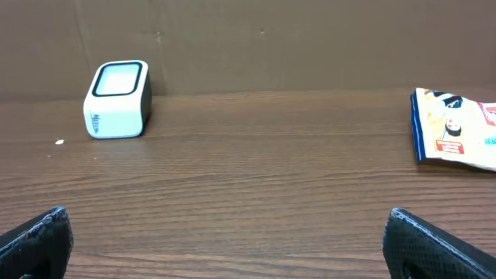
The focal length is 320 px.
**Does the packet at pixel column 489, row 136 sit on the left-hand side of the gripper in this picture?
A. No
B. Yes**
A

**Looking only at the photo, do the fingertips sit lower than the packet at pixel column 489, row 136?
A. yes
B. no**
A

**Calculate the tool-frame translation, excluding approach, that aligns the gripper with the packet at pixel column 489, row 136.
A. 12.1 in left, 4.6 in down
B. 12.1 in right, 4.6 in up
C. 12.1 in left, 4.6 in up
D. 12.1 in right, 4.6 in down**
D

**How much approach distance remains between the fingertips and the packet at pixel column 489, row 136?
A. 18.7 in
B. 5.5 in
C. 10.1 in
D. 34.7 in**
C

